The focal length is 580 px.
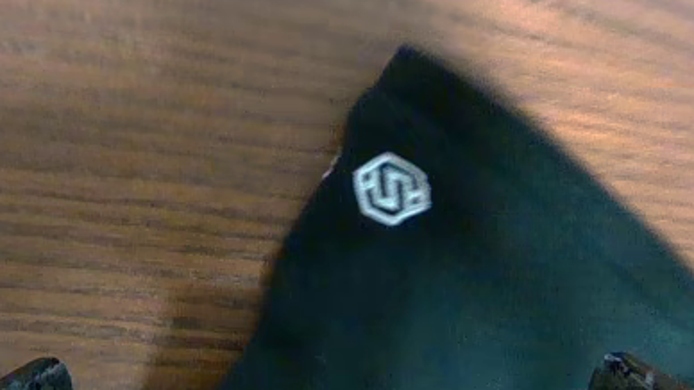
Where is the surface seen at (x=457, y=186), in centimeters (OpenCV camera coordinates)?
(3.0, -0.2, 16.0)

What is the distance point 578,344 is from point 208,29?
134 millimetres

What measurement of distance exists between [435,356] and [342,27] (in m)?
0.09

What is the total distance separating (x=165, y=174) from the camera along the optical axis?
0.14 meters

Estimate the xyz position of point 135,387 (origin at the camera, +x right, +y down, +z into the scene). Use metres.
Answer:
(-0.050, 0.045, 0.136)

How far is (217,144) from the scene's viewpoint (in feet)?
0.48

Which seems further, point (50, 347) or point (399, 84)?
point (399, 84)

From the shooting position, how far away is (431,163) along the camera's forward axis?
158 mm

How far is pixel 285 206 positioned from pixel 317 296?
0.079 feet

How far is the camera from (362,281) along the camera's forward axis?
0.15 m

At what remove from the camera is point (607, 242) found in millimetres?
173

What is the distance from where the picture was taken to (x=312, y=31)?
0.507ft

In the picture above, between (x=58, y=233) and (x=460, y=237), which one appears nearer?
(x=58, y=233)

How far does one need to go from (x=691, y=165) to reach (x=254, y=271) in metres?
0.14

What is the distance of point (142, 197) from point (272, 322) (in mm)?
44

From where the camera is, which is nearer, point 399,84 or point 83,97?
point 83,97

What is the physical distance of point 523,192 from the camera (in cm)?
16.6

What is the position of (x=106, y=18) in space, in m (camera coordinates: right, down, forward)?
(-0.060, -0.044, 0.141)

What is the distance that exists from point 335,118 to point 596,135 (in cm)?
8.2

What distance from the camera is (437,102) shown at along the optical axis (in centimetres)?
16.1

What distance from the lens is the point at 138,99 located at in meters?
0.14
